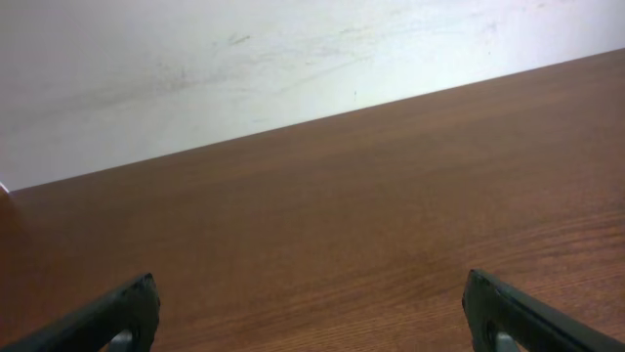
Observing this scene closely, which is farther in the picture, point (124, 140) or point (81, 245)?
point (124, 140)

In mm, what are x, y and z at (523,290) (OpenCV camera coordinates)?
(168, 91, 251)

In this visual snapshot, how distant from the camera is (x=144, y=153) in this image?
0.614m

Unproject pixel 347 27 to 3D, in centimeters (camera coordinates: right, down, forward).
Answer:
(5.7, -25.7, 54.5)

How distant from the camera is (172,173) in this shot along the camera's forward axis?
1.795 feet

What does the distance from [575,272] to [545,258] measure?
0.022 m

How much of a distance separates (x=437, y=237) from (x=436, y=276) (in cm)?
4.9

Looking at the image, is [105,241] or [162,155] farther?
[162,155]

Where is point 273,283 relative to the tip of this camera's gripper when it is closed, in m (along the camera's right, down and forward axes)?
(-0.038, 0.069, 0.212)

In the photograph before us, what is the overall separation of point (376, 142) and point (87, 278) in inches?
16.66

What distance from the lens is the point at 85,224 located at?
46.5 cm

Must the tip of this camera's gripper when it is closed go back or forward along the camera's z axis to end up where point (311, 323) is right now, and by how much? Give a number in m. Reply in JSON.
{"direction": "forward", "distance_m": 0.169}

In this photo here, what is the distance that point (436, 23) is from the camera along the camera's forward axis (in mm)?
559

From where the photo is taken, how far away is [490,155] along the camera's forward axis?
0.411 meters

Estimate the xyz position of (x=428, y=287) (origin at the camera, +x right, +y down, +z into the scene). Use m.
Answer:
(0.098, 0.095, 0.270)

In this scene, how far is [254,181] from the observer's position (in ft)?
1.558

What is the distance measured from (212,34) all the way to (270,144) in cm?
20.5

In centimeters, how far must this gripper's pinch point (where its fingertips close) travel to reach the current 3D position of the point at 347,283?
20.8

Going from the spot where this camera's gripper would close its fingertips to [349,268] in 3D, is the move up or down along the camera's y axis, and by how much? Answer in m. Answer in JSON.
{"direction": "down", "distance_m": 0.054}

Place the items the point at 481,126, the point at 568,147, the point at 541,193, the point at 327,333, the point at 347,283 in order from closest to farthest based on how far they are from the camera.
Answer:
the point at 327,333 < the point at 347,283 < the point at 541,193 < the point at 568,147 < the point at 481,126

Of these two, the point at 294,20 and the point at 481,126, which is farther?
the point at 294,20

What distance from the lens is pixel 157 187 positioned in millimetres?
517

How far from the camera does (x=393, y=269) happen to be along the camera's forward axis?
294 millimetres

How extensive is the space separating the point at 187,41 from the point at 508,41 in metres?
0.581

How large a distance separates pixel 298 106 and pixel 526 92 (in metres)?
0.404

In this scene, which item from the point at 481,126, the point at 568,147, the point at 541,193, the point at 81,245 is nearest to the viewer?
the point at 541,193

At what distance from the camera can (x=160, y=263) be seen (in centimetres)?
36.3
